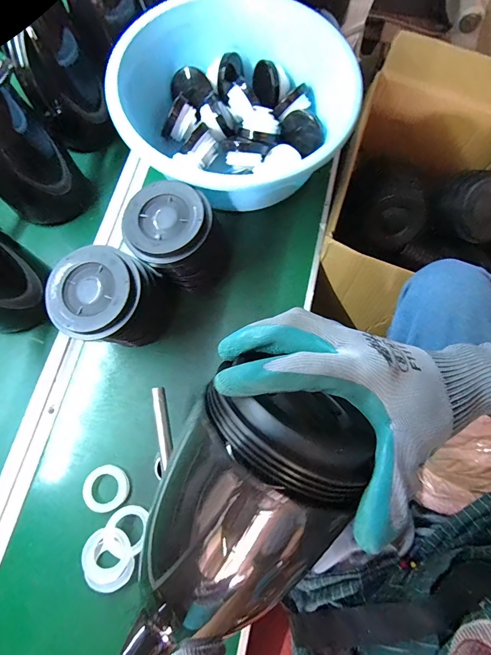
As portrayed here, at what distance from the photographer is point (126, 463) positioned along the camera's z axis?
18.91 inches

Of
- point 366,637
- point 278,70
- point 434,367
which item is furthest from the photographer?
point 278,70

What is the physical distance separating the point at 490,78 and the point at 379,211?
1.677ft

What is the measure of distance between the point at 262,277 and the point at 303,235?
114 mm

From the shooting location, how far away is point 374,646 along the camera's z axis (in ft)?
1.110

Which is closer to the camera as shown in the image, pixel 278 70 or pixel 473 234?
pixel 278 70

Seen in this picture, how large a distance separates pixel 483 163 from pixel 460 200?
0.176m

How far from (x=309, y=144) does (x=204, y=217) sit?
1.011 ft

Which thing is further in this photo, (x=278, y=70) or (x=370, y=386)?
(x=278, y=70)

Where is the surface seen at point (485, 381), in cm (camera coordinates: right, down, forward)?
(15.7, 3.5, 21.5)

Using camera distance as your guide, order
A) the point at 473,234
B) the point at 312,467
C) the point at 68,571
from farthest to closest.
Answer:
the point at 473,234 → the point at 68,571 → the point at 312,467

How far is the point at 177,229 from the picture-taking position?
45.7 cm

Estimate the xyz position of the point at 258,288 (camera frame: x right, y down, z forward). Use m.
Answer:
(0.023, -0.067, 0.587)

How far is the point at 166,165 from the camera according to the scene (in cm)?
51.8

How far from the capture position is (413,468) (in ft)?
0.619

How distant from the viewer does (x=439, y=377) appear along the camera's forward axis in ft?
0.683

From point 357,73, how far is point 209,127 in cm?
24.7

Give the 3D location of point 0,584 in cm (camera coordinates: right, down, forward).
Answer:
(-32.1, 33.7, 45.0)

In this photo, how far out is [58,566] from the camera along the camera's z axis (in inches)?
17.83

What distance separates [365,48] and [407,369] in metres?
1.572

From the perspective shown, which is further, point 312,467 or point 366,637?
point 366,637

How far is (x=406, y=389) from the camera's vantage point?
0.655 ft

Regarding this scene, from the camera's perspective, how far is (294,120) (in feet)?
2.000
